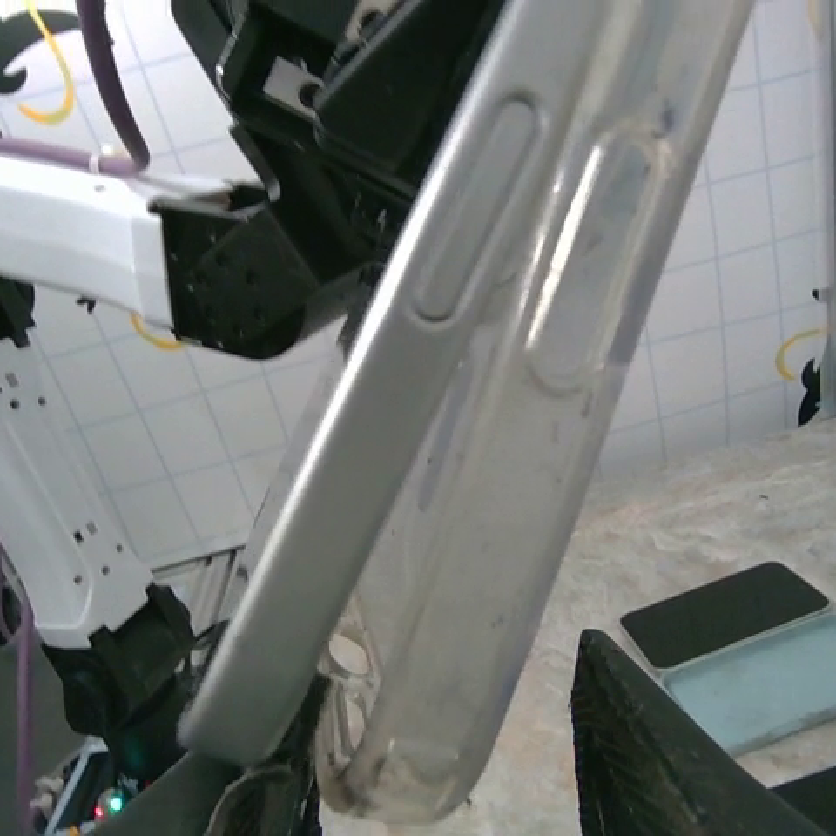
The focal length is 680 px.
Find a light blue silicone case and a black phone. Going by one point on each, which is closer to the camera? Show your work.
Light blue silicone case: pixel (802, 674), depth ≈ 46.3 cm
Black phone: pixel (681, 627), depth ≈ 52.0 cm
Compare the depths: 46.3 < 52.0
Closer to the camera: light blue silicone case
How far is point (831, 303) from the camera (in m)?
0.80
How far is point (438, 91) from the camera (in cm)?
12.2
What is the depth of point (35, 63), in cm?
62.4
